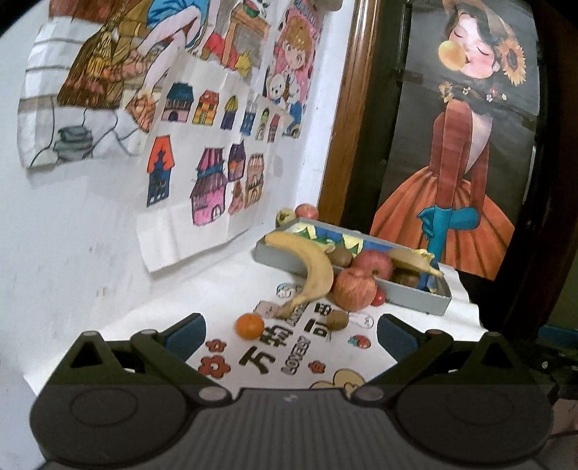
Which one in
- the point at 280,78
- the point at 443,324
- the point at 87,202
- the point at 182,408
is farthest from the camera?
the point at 280,78

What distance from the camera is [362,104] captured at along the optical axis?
66.1cm

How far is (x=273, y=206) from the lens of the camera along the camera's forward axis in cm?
64.2

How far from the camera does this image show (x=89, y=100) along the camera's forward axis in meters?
0.150

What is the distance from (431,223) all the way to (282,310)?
80.2 cm

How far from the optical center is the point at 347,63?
0.627m

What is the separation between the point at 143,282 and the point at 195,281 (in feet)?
0.300

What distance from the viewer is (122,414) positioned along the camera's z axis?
43 mm

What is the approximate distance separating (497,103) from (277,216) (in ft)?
3.107

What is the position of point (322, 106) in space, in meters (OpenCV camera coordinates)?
(0.090, -0.420, 0.698)

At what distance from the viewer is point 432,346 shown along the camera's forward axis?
0.080m

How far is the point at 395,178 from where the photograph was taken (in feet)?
2.930

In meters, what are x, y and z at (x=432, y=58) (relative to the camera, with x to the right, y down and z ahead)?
(0.526, -0.714, 0.697)

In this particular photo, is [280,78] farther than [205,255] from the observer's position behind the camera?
Yes

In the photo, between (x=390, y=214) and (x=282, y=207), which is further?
(x=390, y=214)

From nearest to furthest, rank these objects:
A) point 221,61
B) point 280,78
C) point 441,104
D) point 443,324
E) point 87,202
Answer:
point 87,202 < point 221,61 < point 443,324 < point 280,78 < point 441,104

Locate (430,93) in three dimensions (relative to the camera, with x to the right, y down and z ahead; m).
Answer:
(0.506, -0.568, 0.750)

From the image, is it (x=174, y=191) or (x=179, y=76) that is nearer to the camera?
(x=179, y=76)

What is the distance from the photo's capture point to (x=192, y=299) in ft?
1.079

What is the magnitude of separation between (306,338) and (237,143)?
0.984ft

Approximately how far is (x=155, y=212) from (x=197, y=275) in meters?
0.132

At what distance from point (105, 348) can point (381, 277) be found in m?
0.403

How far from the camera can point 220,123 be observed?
0.332 metres
